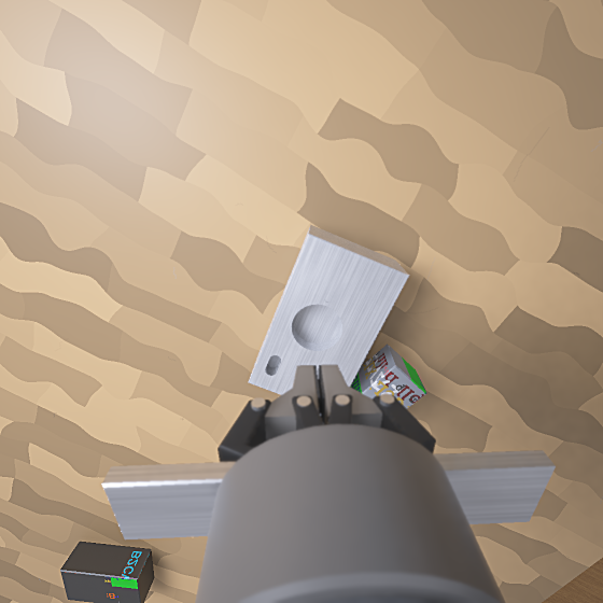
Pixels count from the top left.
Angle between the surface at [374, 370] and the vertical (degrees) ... 0
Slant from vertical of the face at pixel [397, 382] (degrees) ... 90
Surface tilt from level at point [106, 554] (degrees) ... 90
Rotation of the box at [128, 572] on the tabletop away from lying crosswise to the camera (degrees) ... 4
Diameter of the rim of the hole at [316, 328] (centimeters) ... 3
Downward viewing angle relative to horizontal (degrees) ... 70
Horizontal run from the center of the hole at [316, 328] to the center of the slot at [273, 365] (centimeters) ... 4
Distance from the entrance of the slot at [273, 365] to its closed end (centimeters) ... 1
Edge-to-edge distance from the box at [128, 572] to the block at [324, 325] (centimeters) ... 24
